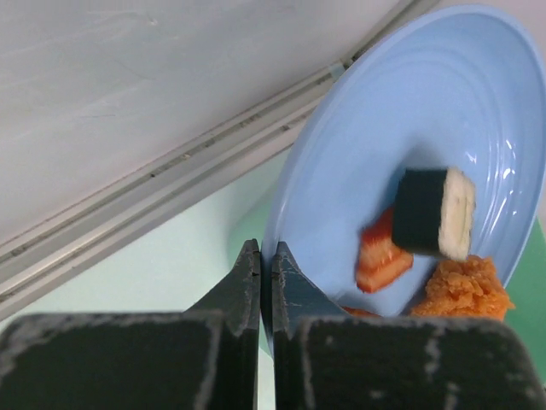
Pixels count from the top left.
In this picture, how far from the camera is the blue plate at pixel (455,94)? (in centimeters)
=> 17.8cm
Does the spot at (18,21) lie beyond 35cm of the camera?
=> no
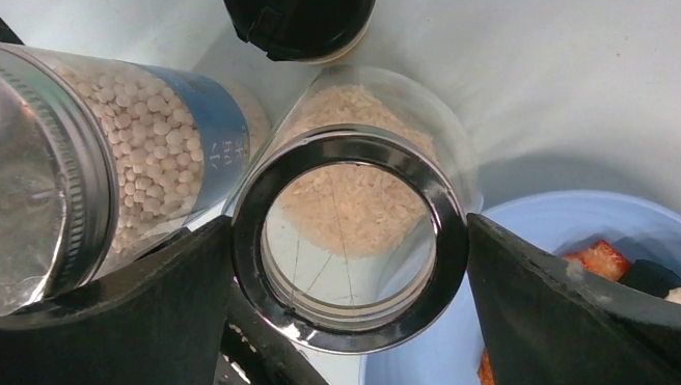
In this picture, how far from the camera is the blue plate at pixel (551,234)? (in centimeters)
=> 22.6cm
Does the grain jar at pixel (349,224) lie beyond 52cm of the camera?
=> no
